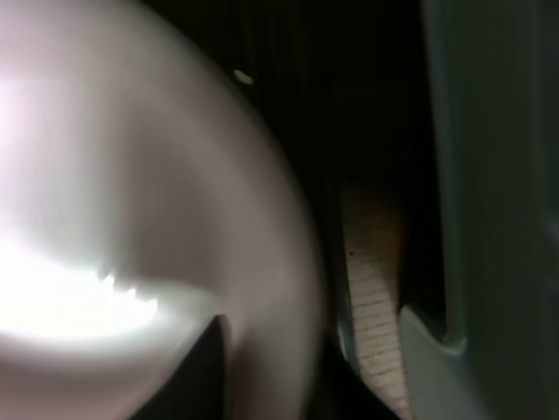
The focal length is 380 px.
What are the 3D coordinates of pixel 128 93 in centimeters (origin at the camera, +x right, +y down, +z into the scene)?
(-3.8, -2.9, 9.2)

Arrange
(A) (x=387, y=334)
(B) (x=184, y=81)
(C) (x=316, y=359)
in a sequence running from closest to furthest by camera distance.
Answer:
(C) (x=316, y=359)
(B) (x=184, y=81)
(A) (x=387, y=334)

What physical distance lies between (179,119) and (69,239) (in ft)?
0.148

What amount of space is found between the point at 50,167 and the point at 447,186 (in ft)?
0.349

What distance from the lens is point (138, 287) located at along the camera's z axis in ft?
0.344

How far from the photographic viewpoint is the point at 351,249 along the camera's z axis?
0.112 meters

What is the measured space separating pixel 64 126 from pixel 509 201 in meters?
0.119

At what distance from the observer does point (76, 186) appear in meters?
0.097

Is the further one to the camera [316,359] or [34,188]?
[34,188]

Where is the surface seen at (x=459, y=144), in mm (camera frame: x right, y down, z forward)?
(47, -17, 101)

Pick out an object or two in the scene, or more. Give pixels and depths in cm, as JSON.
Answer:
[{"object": "pink bowl", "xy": [62, 175], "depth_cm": 9.5}]

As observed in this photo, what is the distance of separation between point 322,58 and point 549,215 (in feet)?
0.247

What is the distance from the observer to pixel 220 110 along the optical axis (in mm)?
97

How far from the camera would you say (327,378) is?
0.067 metres

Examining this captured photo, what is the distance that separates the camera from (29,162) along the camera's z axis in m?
0.093

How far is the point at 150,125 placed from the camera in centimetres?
9.5

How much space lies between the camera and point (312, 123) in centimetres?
10.3
